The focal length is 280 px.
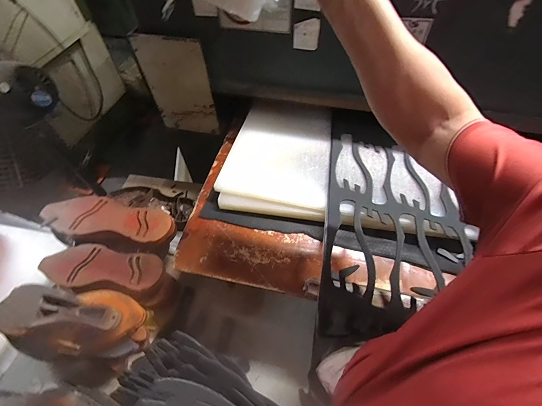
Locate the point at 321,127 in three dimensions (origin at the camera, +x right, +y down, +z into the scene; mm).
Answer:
(125, -189, 688)

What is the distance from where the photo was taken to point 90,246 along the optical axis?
0.647m

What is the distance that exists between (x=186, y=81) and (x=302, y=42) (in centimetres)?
29.6

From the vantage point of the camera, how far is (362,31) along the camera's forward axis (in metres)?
0.330

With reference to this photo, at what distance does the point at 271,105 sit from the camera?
2.275 feet

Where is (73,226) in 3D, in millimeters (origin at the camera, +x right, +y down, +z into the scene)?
(-473, 57, 665)

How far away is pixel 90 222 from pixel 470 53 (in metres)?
0.938

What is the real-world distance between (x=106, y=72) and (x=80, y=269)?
161.8cm

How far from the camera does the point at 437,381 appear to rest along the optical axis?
0.801 feet

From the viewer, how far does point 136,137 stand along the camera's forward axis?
2.088m

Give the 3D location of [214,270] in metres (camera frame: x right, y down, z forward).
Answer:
(-0.111, 0.133, 0.545)

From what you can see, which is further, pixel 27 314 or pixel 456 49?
pixel 456 49

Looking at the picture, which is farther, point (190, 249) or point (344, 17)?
point (190, 249)

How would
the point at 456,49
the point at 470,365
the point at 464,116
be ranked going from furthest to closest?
the point at 456,49, the point at 464,116, the point at 470,365

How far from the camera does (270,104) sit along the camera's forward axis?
0.689 meters

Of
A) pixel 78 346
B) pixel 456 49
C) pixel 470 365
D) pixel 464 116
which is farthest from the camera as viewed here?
pixel 456 49

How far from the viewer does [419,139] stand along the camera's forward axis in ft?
1.182

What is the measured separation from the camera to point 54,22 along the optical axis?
1294 mm

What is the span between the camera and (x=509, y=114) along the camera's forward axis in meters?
0.585

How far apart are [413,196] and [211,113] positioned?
54.5 cm

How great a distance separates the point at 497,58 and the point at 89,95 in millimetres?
1972

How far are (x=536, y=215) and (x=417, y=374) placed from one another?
0.598 ft

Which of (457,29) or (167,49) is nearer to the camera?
(457,29)
